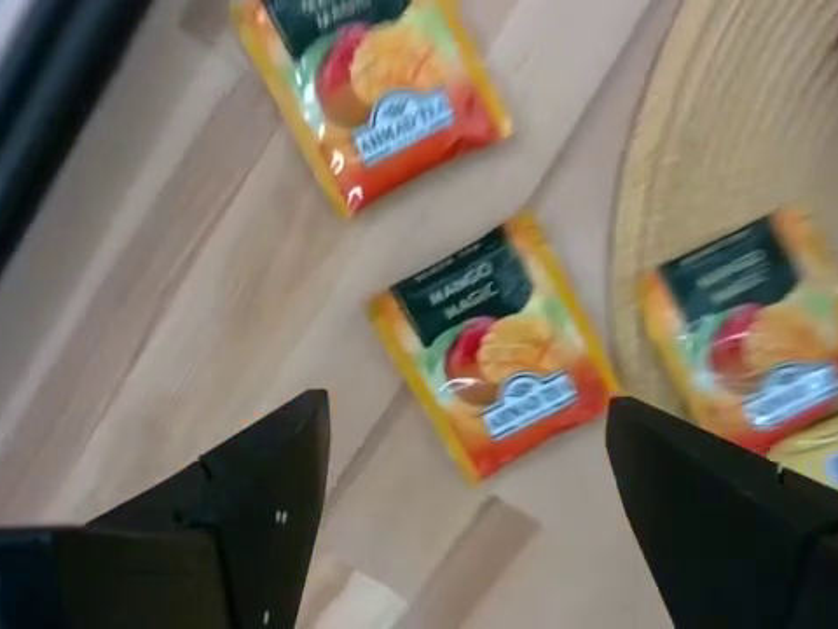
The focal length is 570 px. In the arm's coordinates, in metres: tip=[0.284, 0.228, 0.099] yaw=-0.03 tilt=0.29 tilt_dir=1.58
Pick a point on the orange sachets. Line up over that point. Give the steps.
Orange sachets: pixel (493, 341)
Going straight down, the gripper lands at: (458, 361)
Error right in the image ≈ 0.012 m
Error up in the image ≈ 0.007 m
Image right, in the arm's axes = (cos(yaw), sin(yaw)) = (cos(-0.03), sin(-0.03)) = (1.000, -0.030)
Image up, in the arm's axes = (-sin(yaw), cos(yaw)) = (0.030, 1.000)
Move = error right * image right + error up * image up = 0.012 * (1.000, -0.030) + 0.007 * (0.030, 1.000) = (0.012, 0.007) m
Target = tip + move = (0.284, 0.228) + (0.012, 0.007) = (0.296, 0.235) m
Length of the move = sqrt(0.012^2 + 0.007^2) = 0.014 m
Lined up before moving (within 0.02 m)? 0.014 < 0.02, so yes
